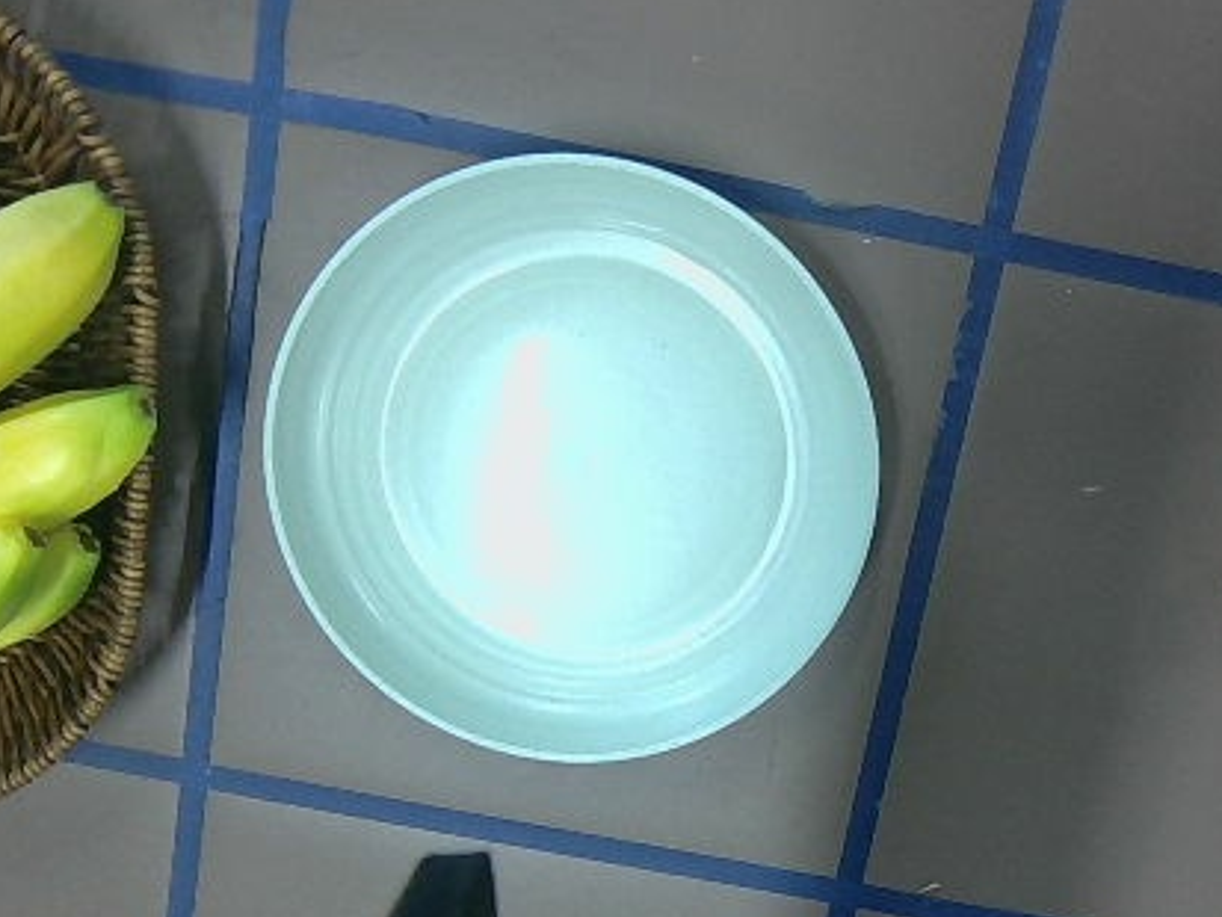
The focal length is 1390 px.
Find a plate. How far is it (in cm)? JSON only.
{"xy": [572, 445], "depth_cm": 45.9}
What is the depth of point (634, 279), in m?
0.446
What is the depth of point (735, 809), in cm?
49.4
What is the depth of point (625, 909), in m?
0.504
